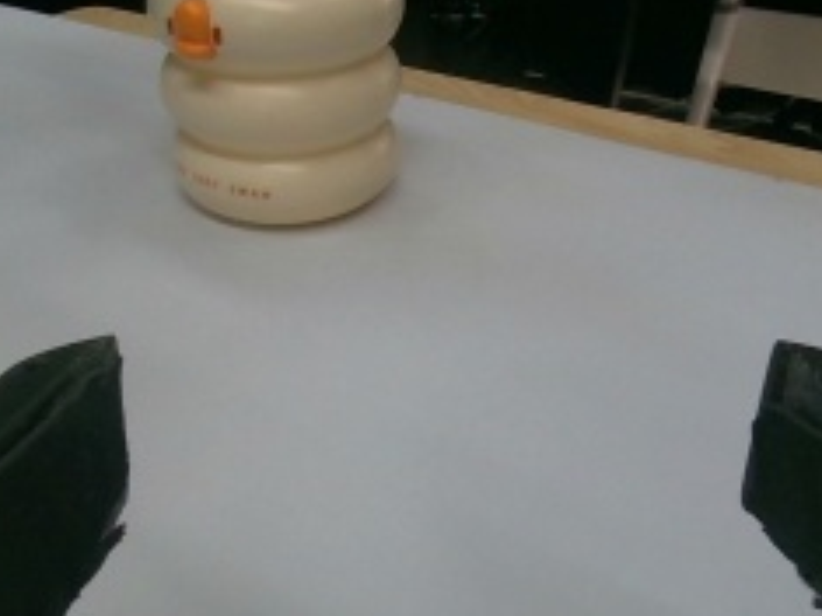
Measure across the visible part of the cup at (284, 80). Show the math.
Actual span: about 9.7 cm
Opposite edges: (162, 80), (400, 80)
Span in pixels = 400 - 162 = 238 px
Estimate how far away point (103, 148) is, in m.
0.397
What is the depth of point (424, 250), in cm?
31.6
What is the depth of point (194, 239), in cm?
32.2
